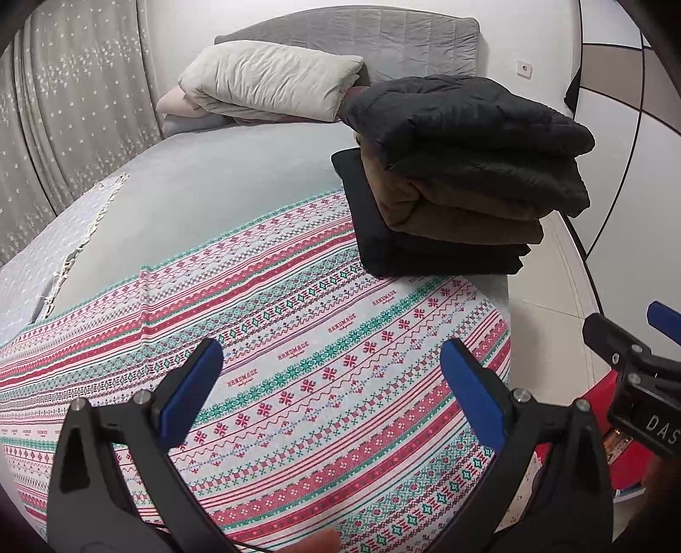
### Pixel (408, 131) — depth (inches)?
Somewhere near 9.6 in.

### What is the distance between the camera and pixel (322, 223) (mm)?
It's 500 mm away.

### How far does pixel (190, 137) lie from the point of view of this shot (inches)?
Pixel (190, 137) sits about 43.9 in away.

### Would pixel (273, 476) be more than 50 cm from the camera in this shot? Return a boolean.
False

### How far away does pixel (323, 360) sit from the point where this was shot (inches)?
Depth: 12.2 in.

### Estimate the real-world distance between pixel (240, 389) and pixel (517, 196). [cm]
The distance is about 41.0 cm.

